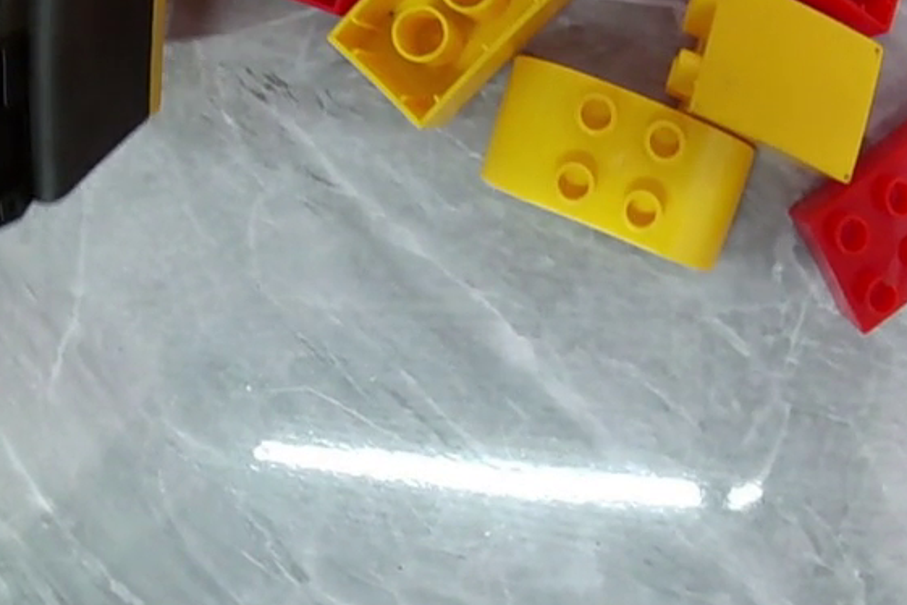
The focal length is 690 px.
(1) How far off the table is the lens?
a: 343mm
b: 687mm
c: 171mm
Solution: c
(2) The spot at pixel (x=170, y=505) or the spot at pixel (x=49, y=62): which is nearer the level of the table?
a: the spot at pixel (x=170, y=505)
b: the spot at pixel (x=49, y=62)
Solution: a
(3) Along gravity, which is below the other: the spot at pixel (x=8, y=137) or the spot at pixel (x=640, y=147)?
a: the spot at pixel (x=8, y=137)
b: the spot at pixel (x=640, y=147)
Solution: b
